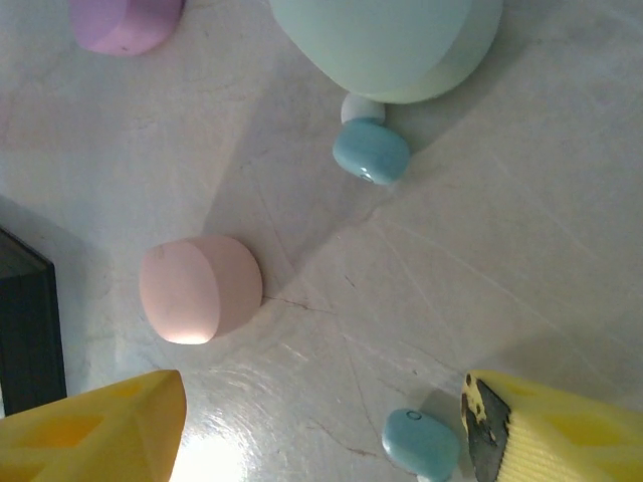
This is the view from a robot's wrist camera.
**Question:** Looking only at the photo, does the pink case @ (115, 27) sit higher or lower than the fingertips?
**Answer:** Higher

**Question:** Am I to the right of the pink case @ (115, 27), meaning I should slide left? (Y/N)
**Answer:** Y

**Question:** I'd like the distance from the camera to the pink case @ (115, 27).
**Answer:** 15.2 centimetres

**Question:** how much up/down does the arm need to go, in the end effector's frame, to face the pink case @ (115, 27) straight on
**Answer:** Up 8.0 centimetres

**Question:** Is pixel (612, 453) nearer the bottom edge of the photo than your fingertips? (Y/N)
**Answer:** Y

